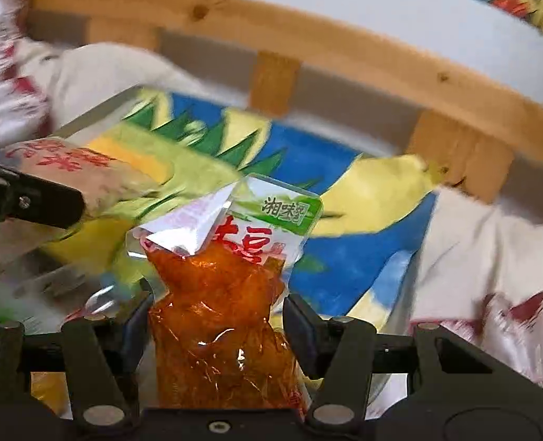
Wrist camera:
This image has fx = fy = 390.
Roughly how far is the point at x=174, y=203 from the point at x=518, y=320 in the actual scene?
[1] 144 mm [2] 304 mm
Answer:
2
Has the point at x=174, y=203 got more than 400 mm of space between it and the camera?
[1] No [2] Yes
Answer:
1
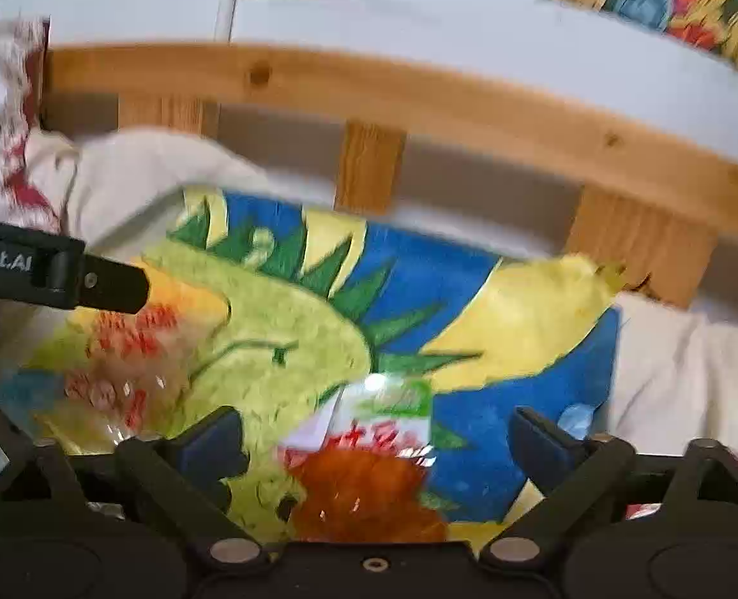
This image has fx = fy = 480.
Roughly how far is the point at x=442, y=44 from the point at x=115, y=140 in the actual scene?
[1] 312 mm [2] 993 mm [3] 1771 mm [4] 556 mm
Answer:
1
Has the point at x=552, y=40 got more than 200 mm of space between it and the camera?
[1] No [2] Yes
Answer:
2
